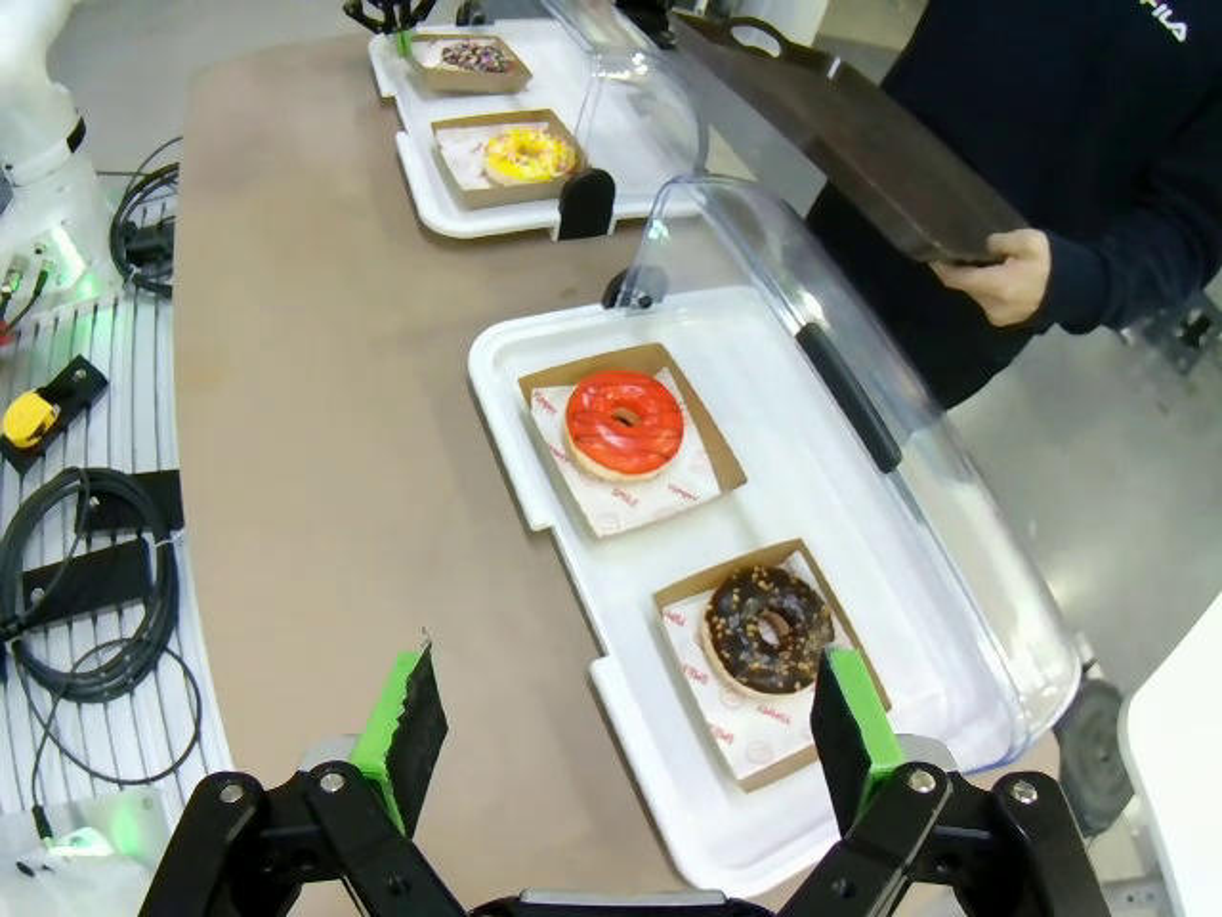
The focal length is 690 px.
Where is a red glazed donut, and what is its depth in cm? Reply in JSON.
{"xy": [621, 415], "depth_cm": 51.4}
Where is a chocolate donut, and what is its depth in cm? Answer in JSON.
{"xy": [766, 631], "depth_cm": 44.9}
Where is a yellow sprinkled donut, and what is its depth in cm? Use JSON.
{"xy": [524, 153], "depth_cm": 66.1}
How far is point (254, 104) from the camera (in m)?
0.69
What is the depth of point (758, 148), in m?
2.47
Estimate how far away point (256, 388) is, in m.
0.50
